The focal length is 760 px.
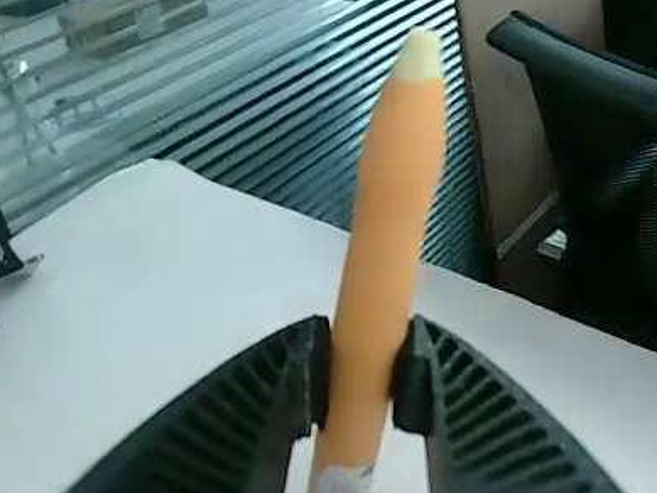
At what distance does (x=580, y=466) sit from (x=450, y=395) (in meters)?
0.021

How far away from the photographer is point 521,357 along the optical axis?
519mm

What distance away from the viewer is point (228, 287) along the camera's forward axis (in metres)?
0.604

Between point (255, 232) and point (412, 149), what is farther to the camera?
point (255, 232)

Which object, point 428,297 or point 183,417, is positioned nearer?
point 183,417

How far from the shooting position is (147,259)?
64.3 centimetres

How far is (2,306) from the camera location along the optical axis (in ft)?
1.996

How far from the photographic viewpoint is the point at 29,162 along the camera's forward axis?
2.187 ft

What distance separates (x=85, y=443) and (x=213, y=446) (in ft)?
1.446

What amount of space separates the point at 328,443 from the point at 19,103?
588mm

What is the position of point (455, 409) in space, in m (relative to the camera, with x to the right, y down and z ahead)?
(0.017, 0.022, 0.106)

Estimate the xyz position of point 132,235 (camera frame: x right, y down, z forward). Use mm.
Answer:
(-168, -10, 669)

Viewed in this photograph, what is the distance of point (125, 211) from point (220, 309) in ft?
0.554

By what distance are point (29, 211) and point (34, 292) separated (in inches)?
3.71

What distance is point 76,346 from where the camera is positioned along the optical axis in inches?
22.53

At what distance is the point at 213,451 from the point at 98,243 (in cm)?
59.6

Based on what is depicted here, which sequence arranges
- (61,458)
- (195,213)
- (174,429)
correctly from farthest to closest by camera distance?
(195,213), (61,458), (174,429)

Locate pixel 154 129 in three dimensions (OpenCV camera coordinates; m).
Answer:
(-0.170, -0.115, 0.754)

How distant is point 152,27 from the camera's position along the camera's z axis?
716 mm

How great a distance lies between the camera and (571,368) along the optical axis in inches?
19.87

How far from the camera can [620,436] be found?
46.0cm

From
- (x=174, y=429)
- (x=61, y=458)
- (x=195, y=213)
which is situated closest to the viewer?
(x=174, y=429)
